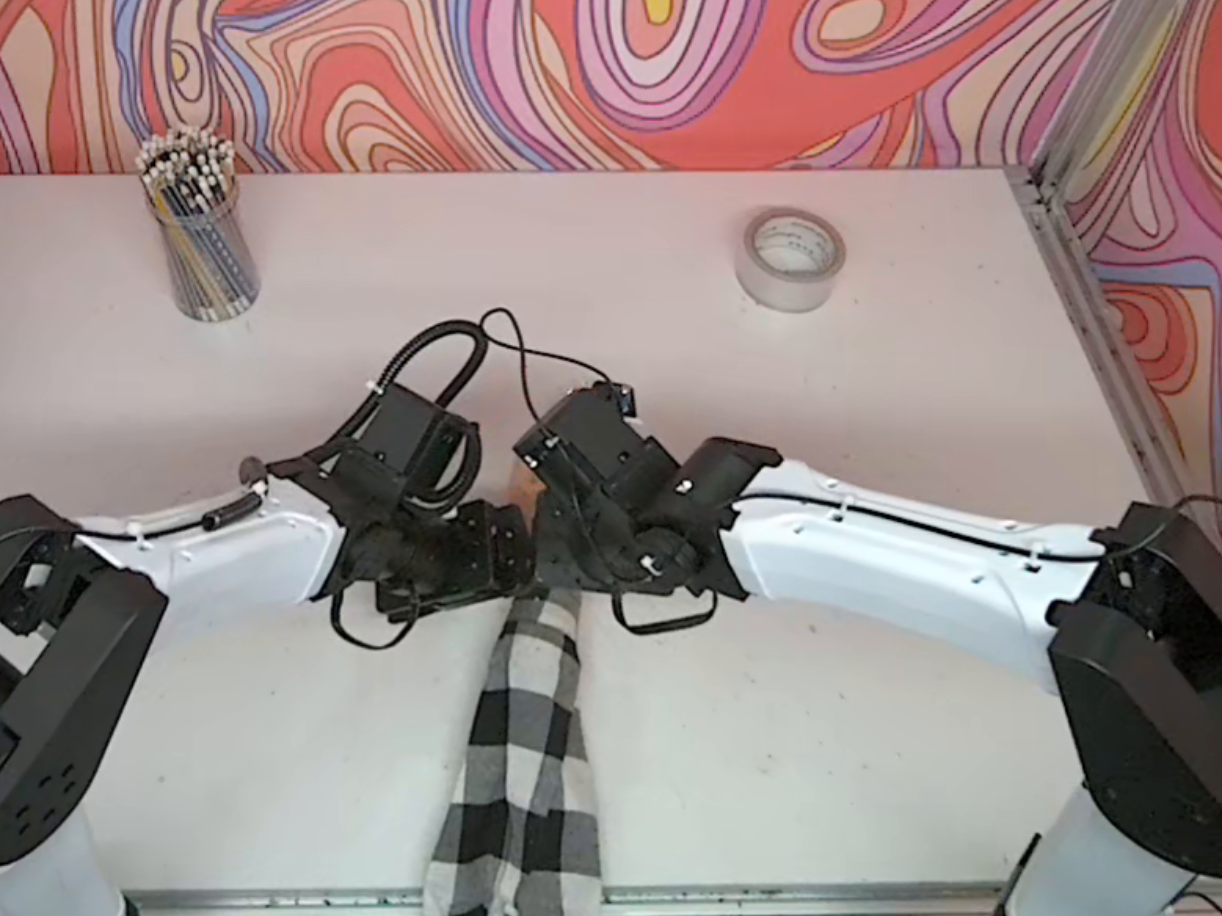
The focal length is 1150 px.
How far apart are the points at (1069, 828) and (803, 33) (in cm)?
78.3
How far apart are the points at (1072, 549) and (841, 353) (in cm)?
61.9
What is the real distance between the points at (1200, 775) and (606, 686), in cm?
48.7
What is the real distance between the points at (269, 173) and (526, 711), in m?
0.67
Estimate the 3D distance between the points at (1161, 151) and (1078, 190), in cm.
14.4
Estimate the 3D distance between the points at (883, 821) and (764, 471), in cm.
38.7
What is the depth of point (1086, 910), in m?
0.59
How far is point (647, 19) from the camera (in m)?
1.13
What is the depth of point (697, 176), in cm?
124.4
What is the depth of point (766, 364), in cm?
110.6
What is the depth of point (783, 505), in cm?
60.2
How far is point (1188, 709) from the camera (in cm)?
45.6
